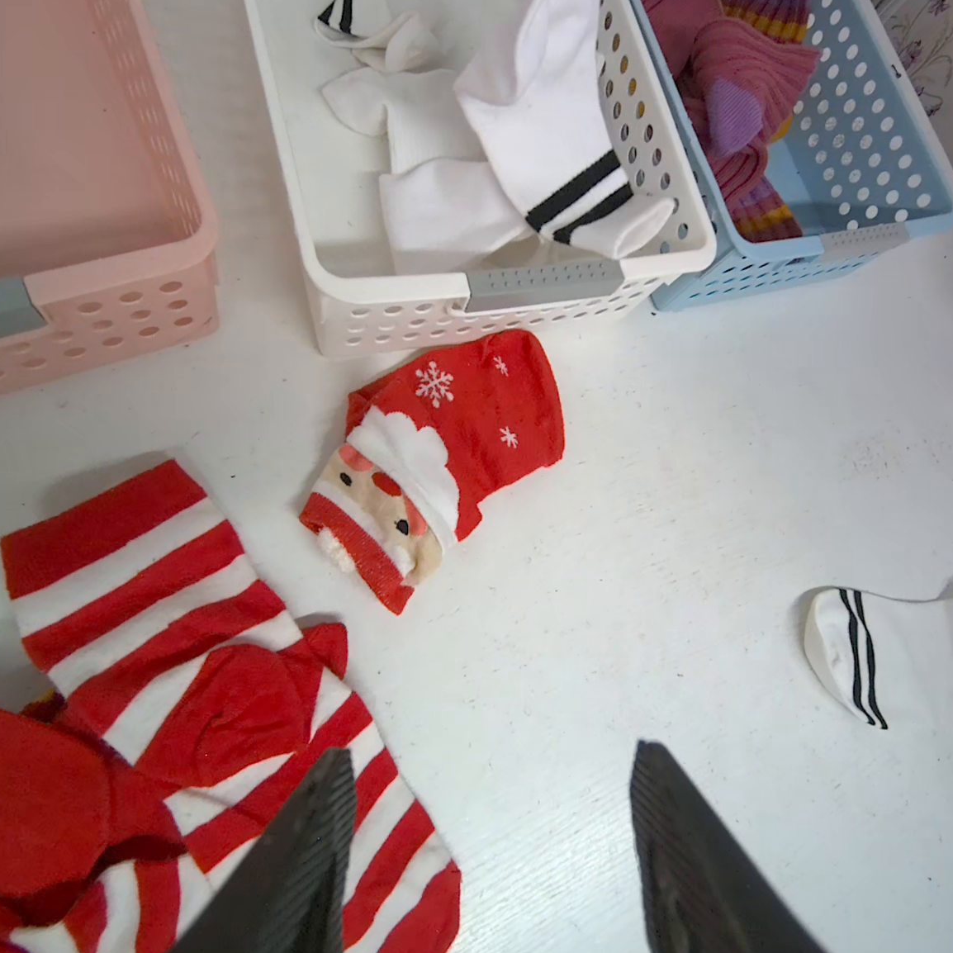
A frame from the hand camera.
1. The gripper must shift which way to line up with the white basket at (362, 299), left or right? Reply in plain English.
The lateral correction needed for the white basket at (362, 299) is to the left.
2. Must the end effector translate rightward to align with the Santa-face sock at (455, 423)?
No
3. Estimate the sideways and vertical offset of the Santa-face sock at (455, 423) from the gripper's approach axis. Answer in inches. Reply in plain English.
The sideways and vertical offset from the gripper's axis to the Santa-face sock at (455, 423) is 0.9 inches left and 1.1 inches down.
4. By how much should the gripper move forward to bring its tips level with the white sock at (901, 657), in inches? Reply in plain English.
The along-axis distance from the fingertips to the white sock at (901, 657) works out to 8.2 inches.
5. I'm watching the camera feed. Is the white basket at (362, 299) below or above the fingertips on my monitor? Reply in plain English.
In the picture, the white basket at (362, 299) is above the fingertips.
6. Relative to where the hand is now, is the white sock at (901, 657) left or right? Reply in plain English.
To reach the white sock at (901, 657), the hand has to go right.
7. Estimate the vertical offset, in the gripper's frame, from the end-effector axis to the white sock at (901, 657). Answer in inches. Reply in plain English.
The TCP, moving up or down in the gripper frame to center on the white sock at (901, 657), needs to go 7.3 inches down.
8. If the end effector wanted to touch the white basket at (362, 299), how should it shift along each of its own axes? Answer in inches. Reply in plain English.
The TCP reaches the white basket at (362, 299) after a tool-frame translation of 2.1 inches left, 1.6 inches up and 6.3 inches forward.
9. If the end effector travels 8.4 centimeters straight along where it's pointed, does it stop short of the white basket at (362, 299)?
Yes
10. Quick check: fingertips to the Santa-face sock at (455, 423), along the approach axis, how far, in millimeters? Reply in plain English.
Measured along the approach axis, the fingertips are short of the Santa-face sock at (455, 423) by 209 millimeters.
